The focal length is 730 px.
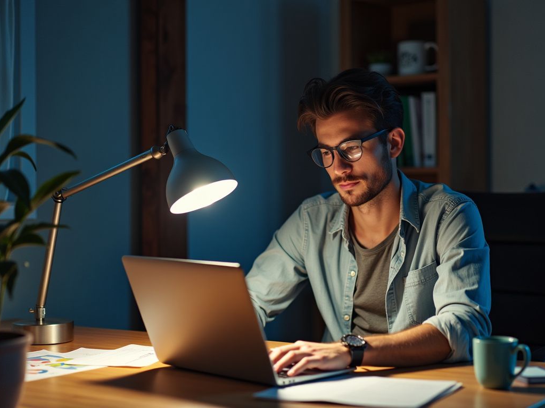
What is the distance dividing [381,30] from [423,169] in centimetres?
76

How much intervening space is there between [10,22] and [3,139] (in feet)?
1.12

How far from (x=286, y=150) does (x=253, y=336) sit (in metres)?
2.22

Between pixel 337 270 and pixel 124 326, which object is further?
pixel 124 326

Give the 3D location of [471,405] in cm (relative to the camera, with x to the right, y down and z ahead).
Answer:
(29, 30, 107)

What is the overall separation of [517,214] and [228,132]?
132 centimetres

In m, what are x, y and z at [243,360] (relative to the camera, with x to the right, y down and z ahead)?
(-0.05, 0.26, 1.23)

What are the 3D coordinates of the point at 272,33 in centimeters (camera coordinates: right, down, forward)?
(0, -76, 325)

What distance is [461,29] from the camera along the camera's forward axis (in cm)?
302

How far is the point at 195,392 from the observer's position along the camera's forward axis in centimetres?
120

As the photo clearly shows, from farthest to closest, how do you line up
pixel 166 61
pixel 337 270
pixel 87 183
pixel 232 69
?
pixel 232 69
pixel 166 61
pixel 337 270
pixel 87 183

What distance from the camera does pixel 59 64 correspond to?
7.32ft

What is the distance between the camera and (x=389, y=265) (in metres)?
1.88

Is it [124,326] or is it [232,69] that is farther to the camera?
[232,69]

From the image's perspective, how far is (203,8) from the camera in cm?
283

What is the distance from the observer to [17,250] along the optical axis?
2.06 metres

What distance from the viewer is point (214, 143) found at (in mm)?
2876

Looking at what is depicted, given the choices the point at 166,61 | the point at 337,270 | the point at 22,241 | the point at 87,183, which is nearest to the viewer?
the point at 22,241

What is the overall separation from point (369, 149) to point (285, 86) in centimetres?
151

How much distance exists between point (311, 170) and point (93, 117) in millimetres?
1412

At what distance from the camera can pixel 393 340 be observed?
1.38 m

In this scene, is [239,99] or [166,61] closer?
[166,61]

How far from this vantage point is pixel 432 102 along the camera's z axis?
3.02m
